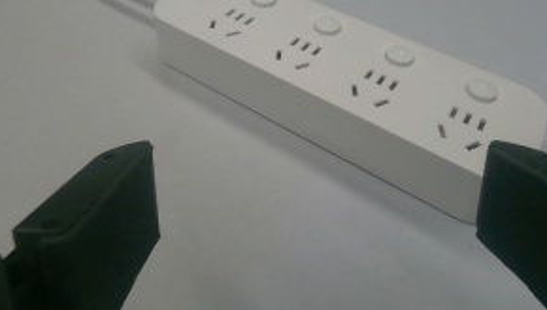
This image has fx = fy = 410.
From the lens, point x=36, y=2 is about 26 centimeters away.
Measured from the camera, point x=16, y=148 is 19 centimeters away.
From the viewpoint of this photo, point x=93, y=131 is 20 centimeters away.
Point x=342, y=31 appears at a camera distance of 21 centimeters.
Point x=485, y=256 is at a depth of 17 centimeters.
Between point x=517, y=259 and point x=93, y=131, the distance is 18 centimeters.
